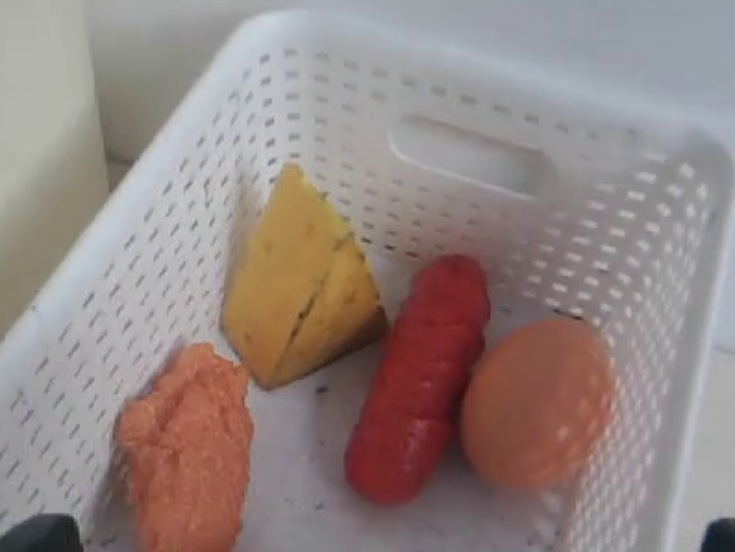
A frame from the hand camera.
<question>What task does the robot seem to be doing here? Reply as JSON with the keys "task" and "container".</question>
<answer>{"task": "picking or placing toy food items", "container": "white plastic basket"}</answer>
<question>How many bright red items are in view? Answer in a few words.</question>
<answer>Just one</answer>
<question>how wide would u say the sausage seen at 419,376 is
[mm] Return JSON.</question>
<answer>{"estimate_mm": 26}</answer>
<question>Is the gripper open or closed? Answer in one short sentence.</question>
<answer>The gripper looks open, with its dark fingertips far apart at the bottom corners.</answer>
